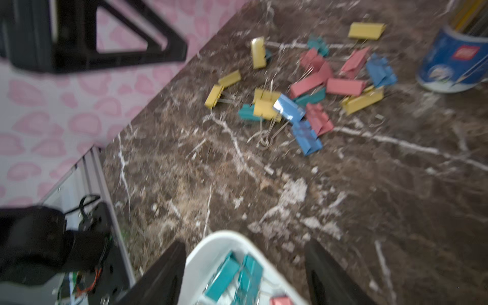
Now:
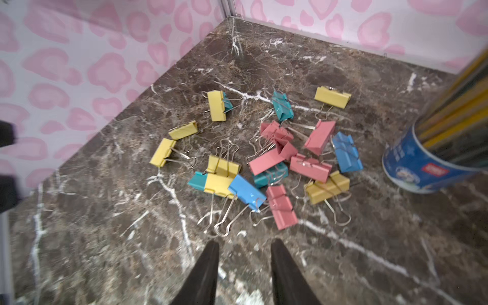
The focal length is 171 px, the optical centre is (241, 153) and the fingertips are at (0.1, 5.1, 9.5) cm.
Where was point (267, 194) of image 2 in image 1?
[306, 109]
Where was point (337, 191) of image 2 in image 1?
[371, 99]
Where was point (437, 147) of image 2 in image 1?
[466, 26]
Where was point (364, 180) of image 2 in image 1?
[397, 91]
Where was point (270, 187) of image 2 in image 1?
[309, 104]
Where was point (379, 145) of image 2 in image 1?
[413, 62]
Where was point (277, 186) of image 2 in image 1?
[316, 104]
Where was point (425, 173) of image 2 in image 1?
[457, 61]
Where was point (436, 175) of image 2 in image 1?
[468, 58]
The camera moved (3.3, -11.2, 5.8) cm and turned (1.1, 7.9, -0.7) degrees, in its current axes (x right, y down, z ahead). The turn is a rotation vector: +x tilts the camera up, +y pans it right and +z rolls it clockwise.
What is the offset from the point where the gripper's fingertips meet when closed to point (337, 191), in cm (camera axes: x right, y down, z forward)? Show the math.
Match in image 1: (371, 99)
Lens distortion: small, but non-square pixels can throw off triangulation
Depth: about 22.0 cm
Right of the camera: about 12.3 cm
Down from the camera: about 4.6 cm
Offset = (right, down, depth) - fingertips = (12.3, 4.6, 22.0) - (0.1, 5.1, 9.5) = (12.2, -0.5, 12.5) cm
Between the fingers? no
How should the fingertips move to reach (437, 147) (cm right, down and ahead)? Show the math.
Match in image 1: (466, 26)
Lens distortion: small, but non-square pixels can throw off triangulation
Depth: about 15.3 cm
Right of the camera: about 17.6 cm
Down from the camera: about -0.4 cm
Offset = (right, down, depth) - fingertips = (17.6, -0.4, 15.3) - (0.1, 5.1, 9.5) = (17.5, -5.5, 5.8) cm
Between the fingers? no
